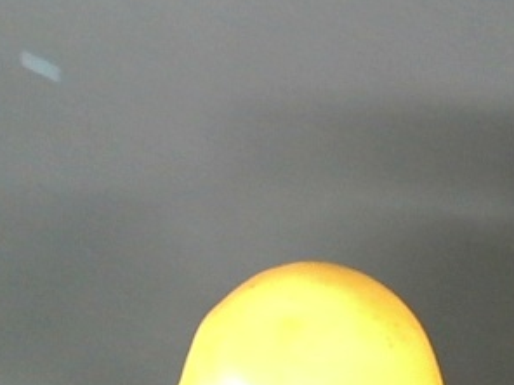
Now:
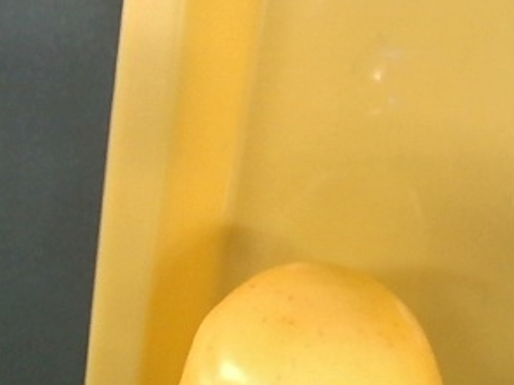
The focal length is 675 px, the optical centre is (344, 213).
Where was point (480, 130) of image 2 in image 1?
out of view
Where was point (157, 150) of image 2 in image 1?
out of view
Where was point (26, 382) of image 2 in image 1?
out of view
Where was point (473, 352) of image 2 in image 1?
out of view
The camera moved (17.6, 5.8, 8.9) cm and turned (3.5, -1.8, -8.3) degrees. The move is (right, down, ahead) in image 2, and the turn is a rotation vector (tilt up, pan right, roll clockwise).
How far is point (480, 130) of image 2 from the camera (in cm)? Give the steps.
Same point in image 1: out of view, so can't triangulate
Depth ≈ 17.1 cm
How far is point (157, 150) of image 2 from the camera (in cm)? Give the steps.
Same point in image 1: out of view, so can't triangulate
Depth ≈ 15.5 cm
